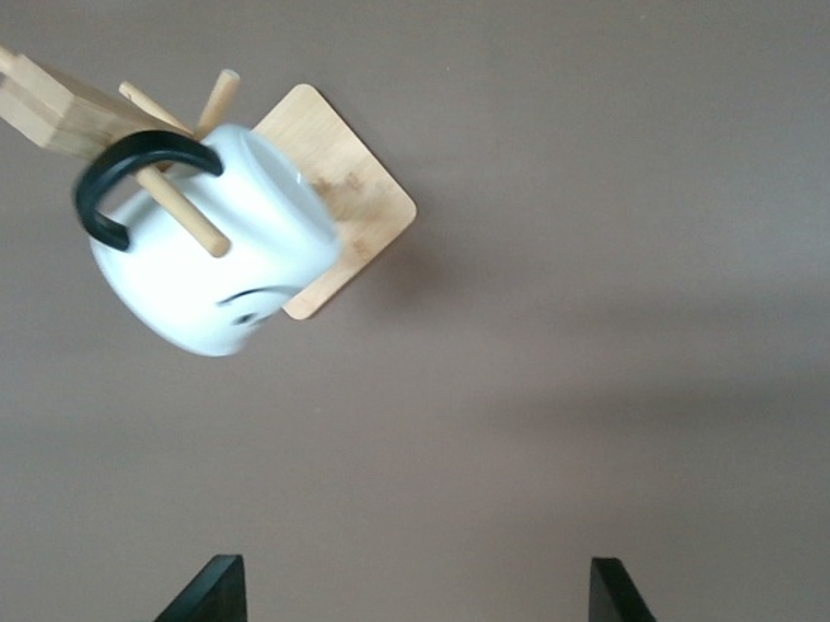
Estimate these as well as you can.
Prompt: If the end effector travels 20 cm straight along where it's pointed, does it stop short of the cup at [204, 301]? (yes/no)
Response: No.

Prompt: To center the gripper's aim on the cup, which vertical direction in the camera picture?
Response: up

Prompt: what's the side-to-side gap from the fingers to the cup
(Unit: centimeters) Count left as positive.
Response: 11

